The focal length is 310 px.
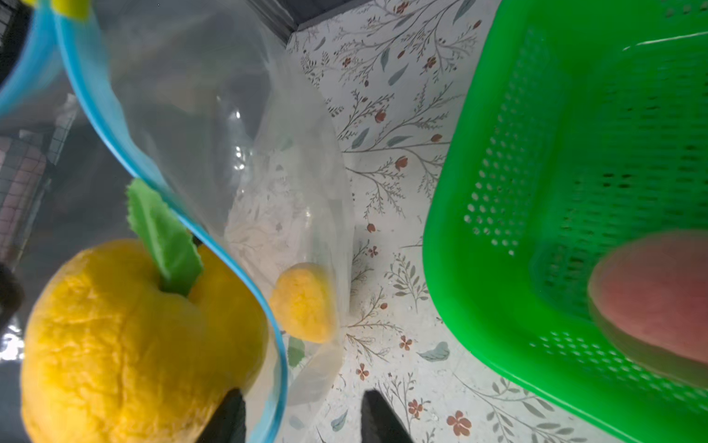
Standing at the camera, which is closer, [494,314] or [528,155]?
[494,314]

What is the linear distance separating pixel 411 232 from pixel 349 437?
0.20 metres

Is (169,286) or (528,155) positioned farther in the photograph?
(528,155)

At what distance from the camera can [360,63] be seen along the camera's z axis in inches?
17.74

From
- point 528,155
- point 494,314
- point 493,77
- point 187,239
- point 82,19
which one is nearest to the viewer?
point 82,19

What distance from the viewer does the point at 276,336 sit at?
4.22 inches

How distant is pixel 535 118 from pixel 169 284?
0.25m

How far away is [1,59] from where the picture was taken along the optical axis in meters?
0.33

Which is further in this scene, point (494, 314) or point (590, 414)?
point (494, 314)

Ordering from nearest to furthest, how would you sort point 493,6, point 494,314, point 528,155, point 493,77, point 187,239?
point 187,239
point 494,314
point 493,77
point 528,155
point 493,6

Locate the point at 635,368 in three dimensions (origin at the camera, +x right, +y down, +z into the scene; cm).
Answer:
(14.8, 7.4, 19.0)

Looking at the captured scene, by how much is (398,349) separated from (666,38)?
0.29 metres

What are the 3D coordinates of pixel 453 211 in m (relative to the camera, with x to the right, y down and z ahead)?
(0.061, -0.006, 0.209)

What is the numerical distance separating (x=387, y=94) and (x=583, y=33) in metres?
0.20

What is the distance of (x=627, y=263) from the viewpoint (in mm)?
183

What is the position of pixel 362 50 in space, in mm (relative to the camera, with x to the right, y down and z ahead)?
(8, -226, 455)

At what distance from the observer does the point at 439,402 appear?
268 mm

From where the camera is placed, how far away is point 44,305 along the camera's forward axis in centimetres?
7.6

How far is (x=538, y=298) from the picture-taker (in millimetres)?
248

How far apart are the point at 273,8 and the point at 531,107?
1.729 feet

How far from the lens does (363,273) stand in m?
0.35

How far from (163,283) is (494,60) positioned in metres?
0.23

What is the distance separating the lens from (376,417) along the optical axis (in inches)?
3.17
